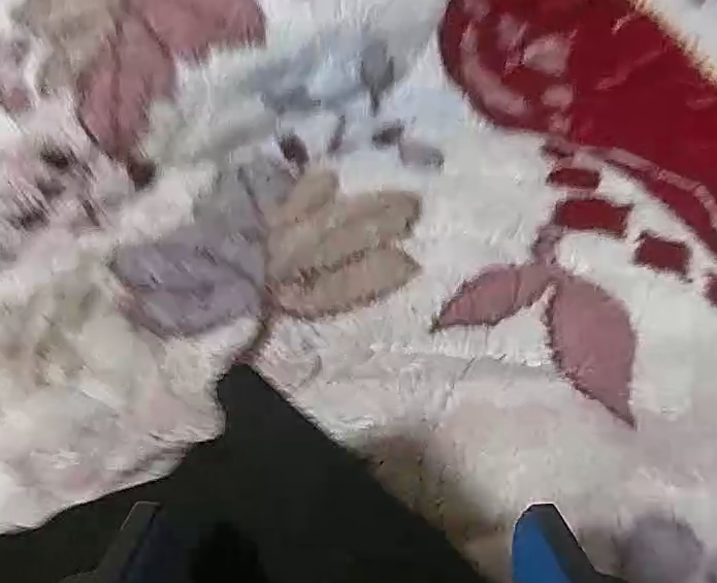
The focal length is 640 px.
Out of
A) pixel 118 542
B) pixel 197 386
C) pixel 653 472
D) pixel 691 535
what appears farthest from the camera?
pixel 197 386

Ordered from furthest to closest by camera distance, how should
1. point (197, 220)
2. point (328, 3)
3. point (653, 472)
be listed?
1. point (328, 3)
2. point (197, 220)
3. point (653, 472)

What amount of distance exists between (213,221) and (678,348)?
0.617 feet

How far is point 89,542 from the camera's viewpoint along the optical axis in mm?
155

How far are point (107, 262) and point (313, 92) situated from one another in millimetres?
133

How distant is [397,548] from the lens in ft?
0.445

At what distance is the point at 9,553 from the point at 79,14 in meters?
0.267

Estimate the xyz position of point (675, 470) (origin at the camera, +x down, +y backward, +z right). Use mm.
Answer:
(44, -144, 81)

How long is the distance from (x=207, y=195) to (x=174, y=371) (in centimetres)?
10.7

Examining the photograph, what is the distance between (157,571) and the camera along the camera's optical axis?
100mm

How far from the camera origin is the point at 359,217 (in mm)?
249

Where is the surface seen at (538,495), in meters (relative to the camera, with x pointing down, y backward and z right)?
(0.051, -0.151, 0.046)

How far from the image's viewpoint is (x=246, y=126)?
0.309 m

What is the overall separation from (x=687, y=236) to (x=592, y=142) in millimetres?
80

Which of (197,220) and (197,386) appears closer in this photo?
(197,386)

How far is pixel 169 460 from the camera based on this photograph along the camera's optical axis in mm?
178

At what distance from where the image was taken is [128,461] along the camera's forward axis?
18.1 centimetres

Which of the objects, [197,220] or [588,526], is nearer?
[588,526]

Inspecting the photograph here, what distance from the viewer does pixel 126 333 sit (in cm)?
22.3

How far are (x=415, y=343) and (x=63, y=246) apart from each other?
186mm

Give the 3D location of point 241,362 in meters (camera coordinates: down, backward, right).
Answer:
(0.022, -0.200, -0.037)

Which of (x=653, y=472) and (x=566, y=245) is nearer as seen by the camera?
(x=653, y=472)

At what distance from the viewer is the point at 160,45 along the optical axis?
29.3 centimetres
